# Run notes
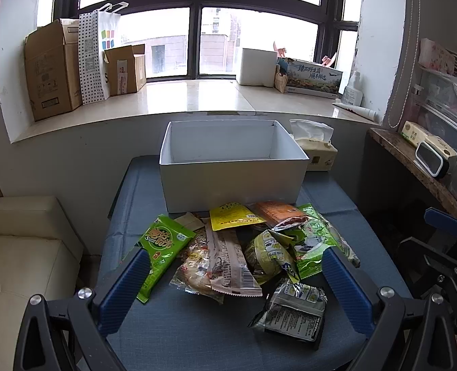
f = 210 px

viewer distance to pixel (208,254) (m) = 0.308
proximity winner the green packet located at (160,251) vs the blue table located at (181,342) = blue table
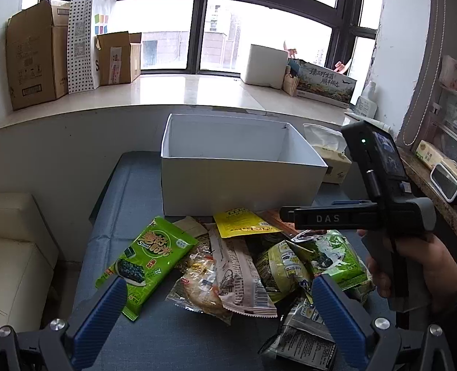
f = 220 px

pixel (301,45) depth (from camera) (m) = 0.962
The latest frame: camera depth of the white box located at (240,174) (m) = 0.361
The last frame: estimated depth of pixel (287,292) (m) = 0.254
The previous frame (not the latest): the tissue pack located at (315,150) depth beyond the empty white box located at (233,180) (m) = 0.128
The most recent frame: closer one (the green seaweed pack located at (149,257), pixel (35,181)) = green seaweed pack located at (149,257)
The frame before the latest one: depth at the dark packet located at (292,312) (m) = 0.240
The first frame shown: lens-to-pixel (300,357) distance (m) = 0.206
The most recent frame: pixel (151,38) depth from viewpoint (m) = 0.842
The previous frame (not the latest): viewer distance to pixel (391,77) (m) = 0.539
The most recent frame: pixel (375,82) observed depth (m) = 0.743
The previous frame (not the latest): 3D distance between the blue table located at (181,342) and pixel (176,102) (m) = 0.625
